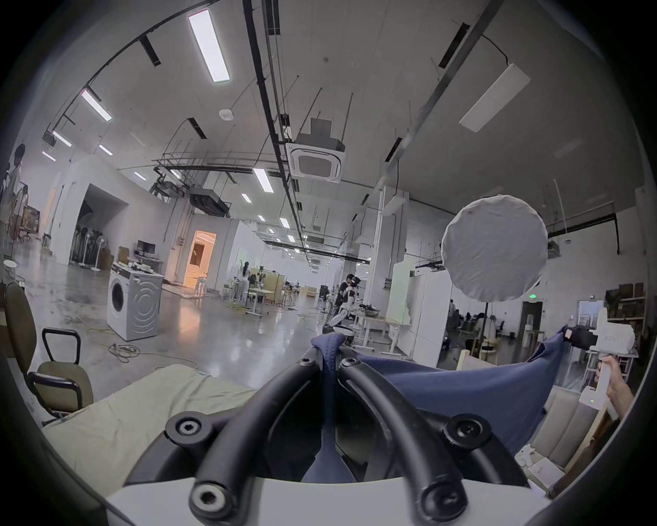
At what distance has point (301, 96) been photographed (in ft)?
11.184

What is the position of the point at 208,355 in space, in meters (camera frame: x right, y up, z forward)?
(-1.586, -1.210, 2.078)

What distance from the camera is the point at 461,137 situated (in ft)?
11.197

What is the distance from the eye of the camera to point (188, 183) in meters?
5.766

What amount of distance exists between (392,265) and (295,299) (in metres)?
3.820

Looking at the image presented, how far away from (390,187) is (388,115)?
277.5 centimetres

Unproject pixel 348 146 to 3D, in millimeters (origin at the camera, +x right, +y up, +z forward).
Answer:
(567, 3392, 4962)

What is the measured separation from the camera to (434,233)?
702.6 centimetres

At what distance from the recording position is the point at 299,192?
7.929 meters

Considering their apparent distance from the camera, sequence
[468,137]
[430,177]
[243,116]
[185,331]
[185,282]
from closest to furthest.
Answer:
[185,331] → [468,137] → [243,116] → [430,177] → [185,282]

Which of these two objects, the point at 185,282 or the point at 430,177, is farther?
the point at 185,282

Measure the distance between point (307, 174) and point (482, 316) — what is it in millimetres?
4670

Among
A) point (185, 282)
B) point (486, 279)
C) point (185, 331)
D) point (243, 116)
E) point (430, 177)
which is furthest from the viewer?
point (185, 282)

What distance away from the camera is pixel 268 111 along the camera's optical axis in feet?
7.792

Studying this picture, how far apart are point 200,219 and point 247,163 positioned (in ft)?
9.571

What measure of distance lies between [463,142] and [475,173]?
1318 millimetres

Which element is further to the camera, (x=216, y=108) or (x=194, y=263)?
(x=194, y=263)

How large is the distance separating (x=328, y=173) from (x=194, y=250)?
604.3cm

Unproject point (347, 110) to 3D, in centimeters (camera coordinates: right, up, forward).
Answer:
(43.5, 364.7, 370.3)

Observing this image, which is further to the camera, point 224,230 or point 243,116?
point 224,230

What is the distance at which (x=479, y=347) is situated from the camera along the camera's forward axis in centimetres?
131.8

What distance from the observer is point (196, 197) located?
5522 millimetres

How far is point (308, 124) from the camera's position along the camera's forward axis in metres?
4.300
